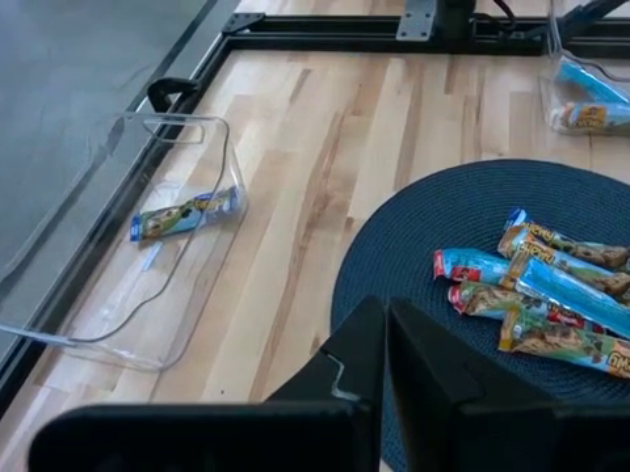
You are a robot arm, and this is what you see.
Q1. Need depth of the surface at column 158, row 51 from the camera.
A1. 245.0 cm

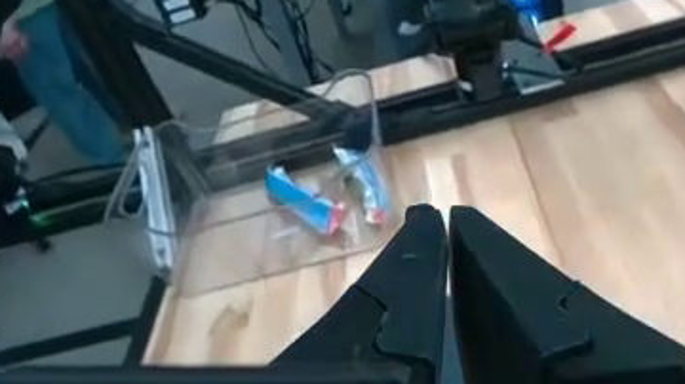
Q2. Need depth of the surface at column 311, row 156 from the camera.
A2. 71.4 cm

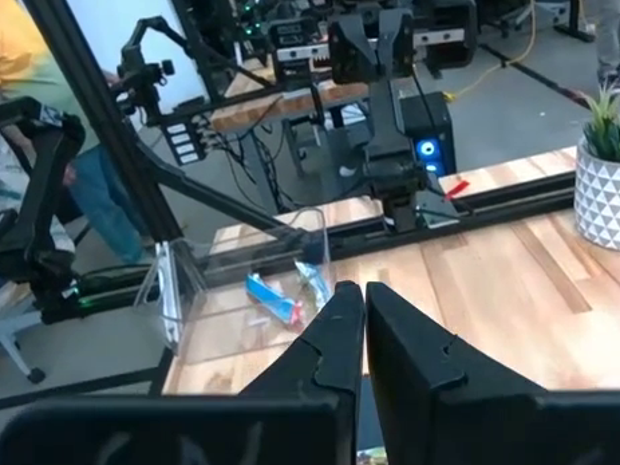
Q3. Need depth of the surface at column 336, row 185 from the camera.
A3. 236.7 cm

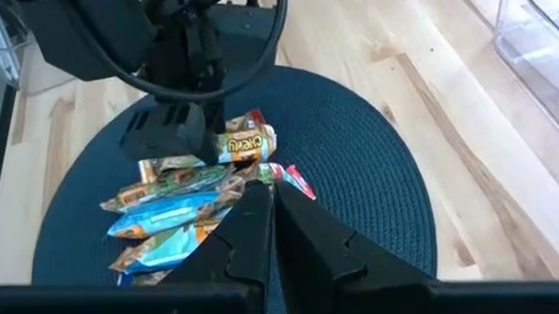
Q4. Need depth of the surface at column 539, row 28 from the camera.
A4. 42.1 cm

